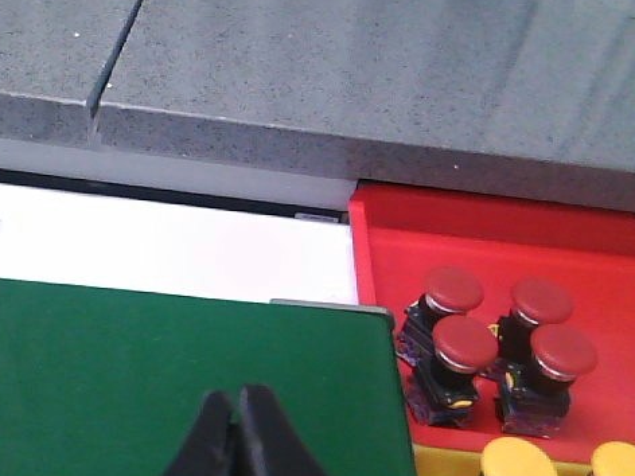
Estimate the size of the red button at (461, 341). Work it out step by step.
Real span ≈ 3.6 cm
Endpoints: (440, 320), (486, 365)
Span in the image = √((486 − 440)² + (365 − 320)²) = 64 px
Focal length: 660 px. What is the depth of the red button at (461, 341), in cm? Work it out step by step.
Depth = focal length × real span / span in the image = 660 × 3.6 / 64 = 37.1 cm
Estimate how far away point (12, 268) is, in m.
0.508
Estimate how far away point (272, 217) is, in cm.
58.2
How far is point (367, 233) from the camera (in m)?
0.530
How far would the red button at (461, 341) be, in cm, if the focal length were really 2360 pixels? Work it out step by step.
Depth = focal length × real span / span in the image = 2360 × 3.6 / 64 = 132.8 cm
